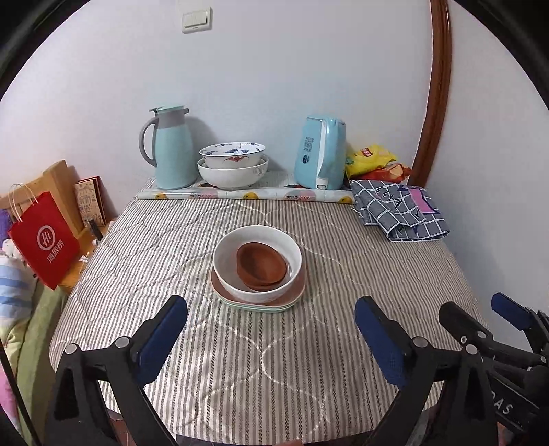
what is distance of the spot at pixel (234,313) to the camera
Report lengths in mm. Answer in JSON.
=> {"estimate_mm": 296}
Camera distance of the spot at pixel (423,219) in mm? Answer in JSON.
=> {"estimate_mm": 451}
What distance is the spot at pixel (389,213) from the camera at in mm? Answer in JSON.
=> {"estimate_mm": 418}
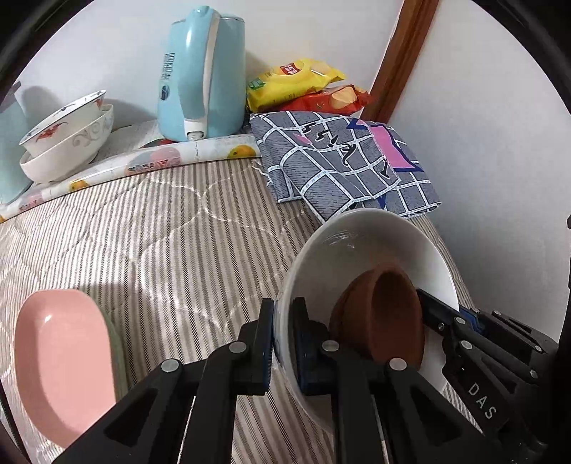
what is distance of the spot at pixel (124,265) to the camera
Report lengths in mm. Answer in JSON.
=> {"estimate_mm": 178}
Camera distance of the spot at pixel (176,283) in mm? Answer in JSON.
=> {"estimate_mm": 182}
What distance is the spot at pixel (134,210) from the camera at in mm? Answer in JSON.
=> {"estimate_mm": 213}
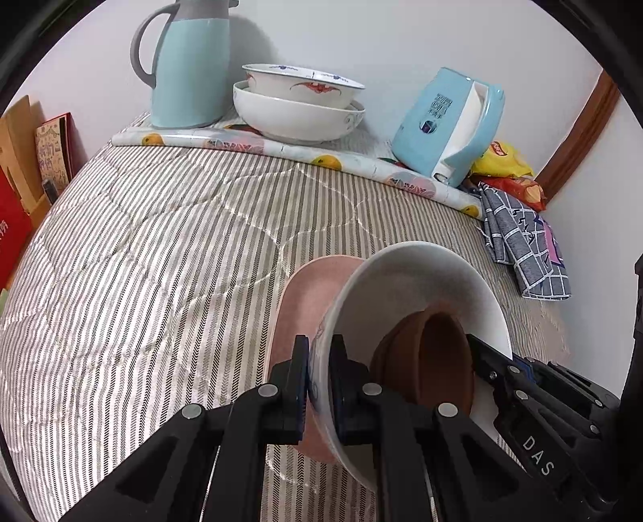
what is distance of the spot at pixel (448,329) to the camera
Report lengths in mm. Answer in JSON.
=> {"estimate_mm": 121}
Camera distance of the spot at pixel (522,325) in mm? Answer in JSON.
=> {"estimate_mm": 263}
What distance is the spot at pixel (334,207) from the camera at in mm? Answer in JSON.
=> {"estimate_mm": 267}
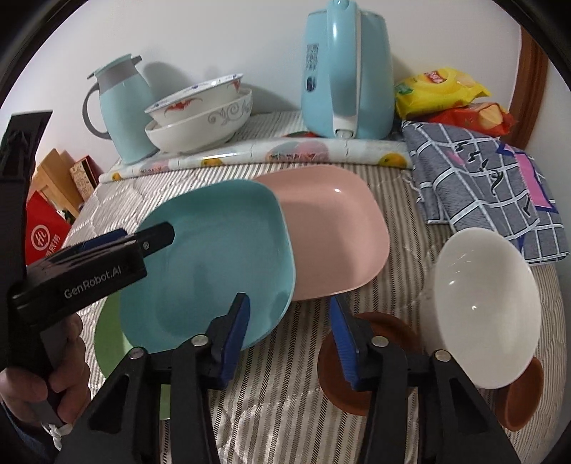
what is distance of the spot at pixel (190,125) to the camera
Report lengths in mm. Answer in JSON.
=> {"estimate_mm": 246}
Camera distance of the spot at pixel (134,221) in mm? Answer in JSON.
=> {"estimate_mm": 268}
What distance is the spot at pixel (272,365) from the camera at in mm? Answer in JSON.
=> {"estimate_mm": 152}
